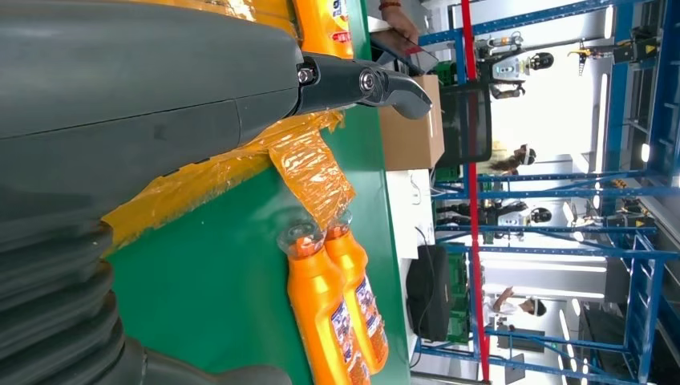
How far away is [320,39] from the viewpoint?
0.476 meters
